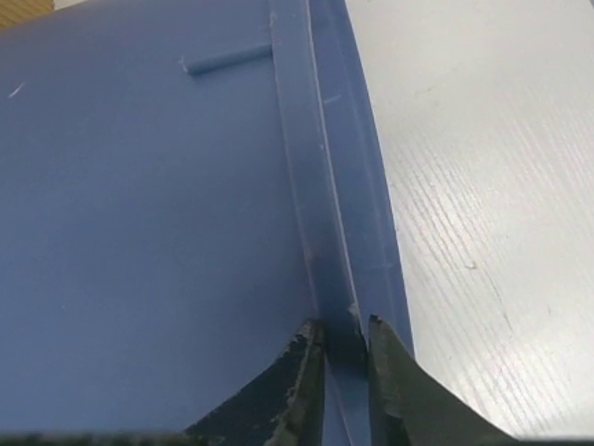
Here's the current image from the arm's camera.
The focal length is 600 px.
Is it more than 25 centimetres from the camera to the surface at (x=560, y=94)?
yes
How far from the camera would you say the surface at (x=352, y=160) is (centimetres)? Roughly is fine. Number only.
29
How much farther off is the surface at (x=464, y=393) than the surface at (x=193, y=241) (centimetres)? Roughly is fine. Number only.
21
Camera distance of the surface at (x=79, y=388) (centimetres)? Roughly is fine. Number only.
17
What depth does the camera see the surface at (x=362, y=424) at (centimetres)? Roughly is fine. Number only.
15
